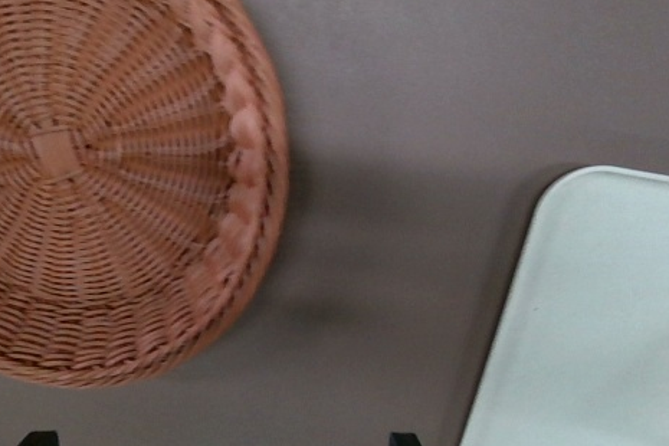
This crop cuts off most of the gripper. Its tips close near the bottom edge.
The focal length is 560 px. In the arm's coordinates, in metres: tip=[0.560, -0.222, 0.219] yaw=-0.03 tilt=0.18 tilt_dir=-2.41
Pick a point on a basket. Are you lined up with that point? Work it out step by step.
Basket: pixel (46, 115)
Where the gripper would land: (292, 245)
Offset right in the image ≈ -0.154 m
Offset up in the image ≈ 0.084 m
Image right, in the arm's axes = (cos(yaw), sin(yaw)) = (cos(-0.03), sin(-0.03)) = (1.000, -0.030)
Image up, in the arm's axes = (-sin(yaw), cos(yaw)) = (0.030, 1.000)
Move = offset right × image right + offset up × image up = -0.154 × (1.000, -0.030) + 0.084 × (0.030, 1.000) = (-0.151, 0.089) m
Target = tip + move = (0.560, -0.222) + (-0.151, 0.089) = (0.409, -0.133) m
Distance to move = √((-0.151)² + 0.089²) = 0.175 m
Lined up (within 0.02 m)? 0.175 ≥ 0.02, so no
